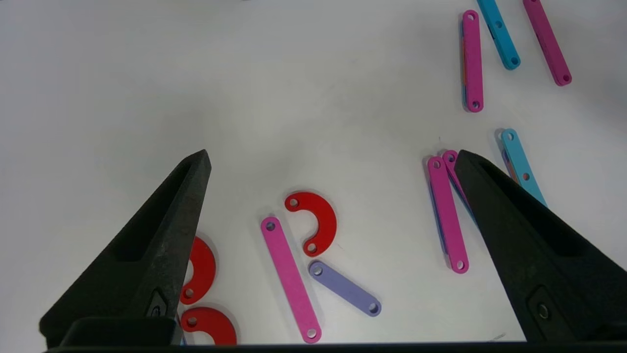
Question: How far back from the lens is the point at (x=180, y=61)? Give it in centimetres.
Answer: The point at (x=180, y=61) has a depth from the camera of 34.1 centimetres.

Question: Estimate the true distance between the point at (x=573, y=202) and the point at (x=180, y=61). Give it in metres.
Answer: Going straight from the point at (x=573, y=202) to the point at (x=180, y=61) covers 0.490 metres.

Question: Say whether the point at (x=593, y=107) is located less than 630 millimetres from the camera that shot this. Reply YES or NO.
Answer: YES

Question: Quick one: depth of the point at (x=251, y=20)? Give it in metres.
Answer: From where the picture was taken, the point at (x=251, y=20) is about 0.358 metres away.

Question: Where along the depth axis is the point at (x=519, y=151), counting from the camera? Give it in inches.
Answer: The point at (x=519, y=151) has a depth from the camera of 14.5 inches.

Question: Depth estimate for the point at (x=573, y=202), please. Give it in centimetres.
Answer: Relative to the camera, the point at (x=573, y=202) sits at a depth of 38.2 centimetres.

